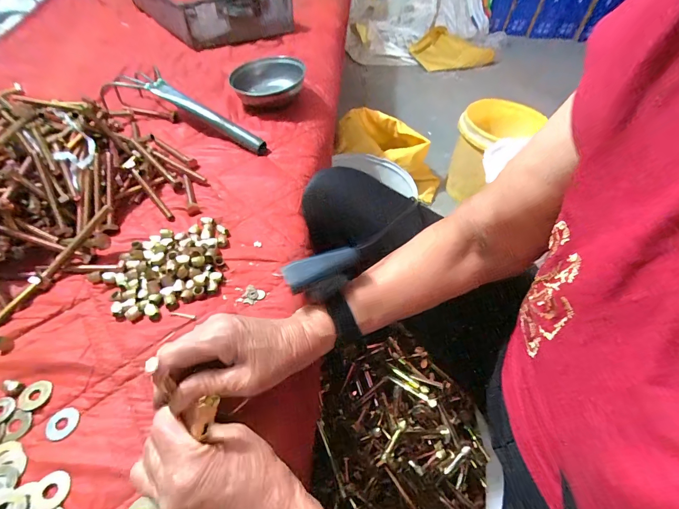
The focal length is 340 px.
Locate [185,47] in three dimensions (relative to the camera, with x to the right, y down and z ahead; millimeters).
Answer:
(-354, -478, 777)

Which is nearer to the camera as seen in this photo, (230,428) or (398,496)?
(230,428)

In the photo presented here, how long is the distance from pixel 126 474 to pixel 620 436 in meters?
0.34

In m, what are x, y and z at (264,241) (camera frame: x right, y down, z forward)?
(-0.094, -0.017, 0.421)

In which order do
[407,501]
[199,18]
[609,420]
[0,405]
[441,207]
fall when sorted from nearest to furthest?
[609,420] < [0,405] < [407,501] < [199,18] < [441,207]

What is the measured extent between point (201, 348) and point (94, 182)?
30.6 cm

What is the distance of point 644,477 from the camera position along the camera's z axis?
0.535 ft

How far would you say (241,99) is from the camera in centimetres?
60.2

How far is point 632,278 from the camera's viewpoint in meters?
0.17

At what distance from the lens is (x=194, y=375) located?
0.832 feet

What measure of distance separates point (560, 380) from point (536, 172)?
0.15 m

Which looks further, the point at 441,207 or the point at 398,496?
the point at 441,207

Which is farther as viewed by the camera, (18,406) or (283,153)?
(283,153)

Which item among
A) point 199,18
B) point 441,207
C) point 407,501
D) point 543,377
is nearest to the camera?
point 543,377

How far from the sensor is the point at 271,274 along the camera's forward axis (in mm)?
392

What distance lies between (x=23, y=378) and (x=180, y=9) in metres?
0.71

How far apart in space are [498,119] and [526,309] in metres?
1.04

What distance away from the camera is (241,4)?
0.78 m

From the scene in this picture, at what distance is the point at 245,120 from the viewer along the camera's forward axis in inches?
23.09

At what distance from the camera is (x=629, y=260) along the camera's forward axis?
0.18 metres

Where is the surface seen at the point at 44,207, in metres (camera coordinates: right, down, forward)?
(-0.350, -0.056, 0.400)

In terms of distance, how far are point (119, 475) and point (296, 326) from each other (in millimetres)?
178

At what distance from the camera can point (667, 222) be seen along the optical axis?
15.9 centimetres
